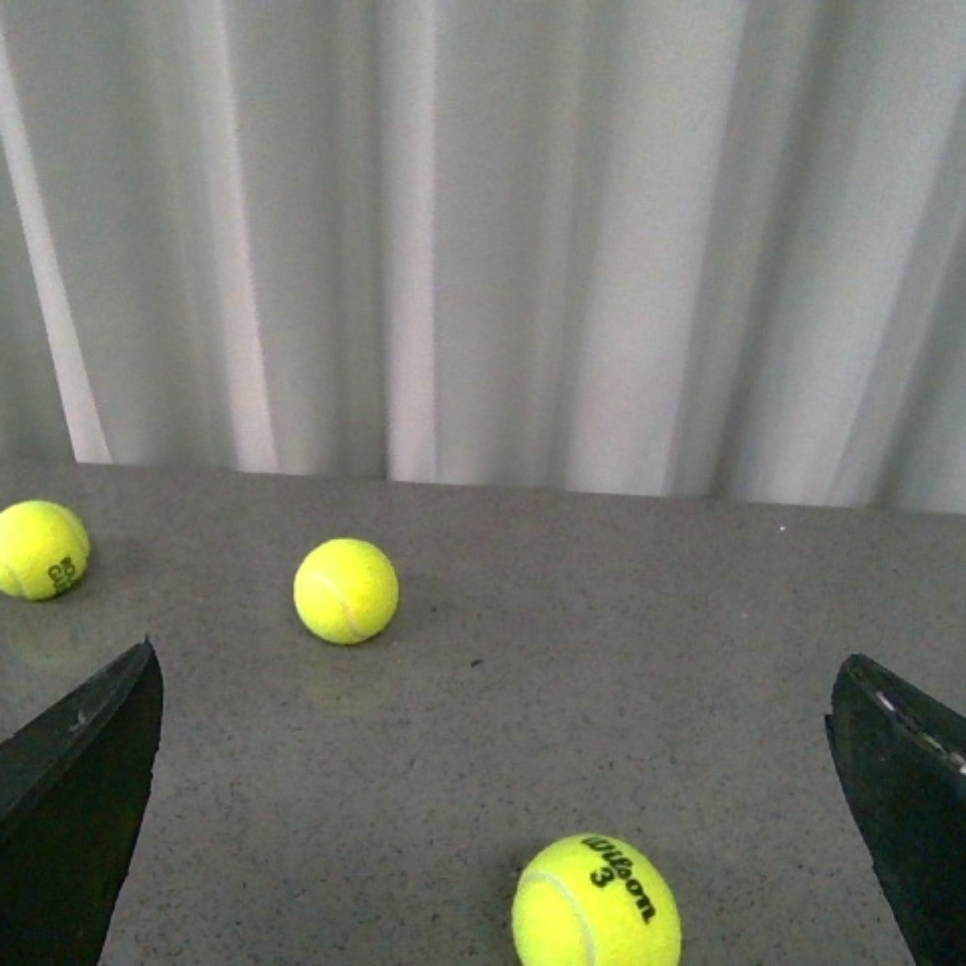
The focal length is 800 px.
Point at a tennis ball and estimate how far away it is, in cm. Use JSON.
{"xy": [592, 904], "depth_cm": 30.8}
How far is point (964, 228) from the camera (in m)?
0.603
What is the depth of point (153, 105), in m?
0.595
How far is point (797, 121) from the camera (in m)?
0.578
